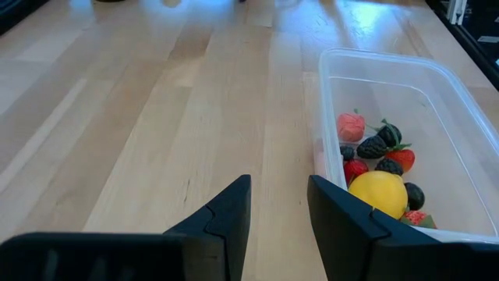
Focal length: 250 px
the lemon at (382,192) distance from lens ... 8.6in
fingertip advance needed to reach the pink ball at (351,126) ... 7.0in
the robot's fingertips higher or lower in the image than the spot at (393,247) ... higher
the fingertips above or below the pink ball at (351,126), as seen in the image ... below
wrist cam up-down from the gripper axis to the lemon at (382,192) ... 2.3in down
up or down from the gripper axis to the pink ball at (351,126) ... down
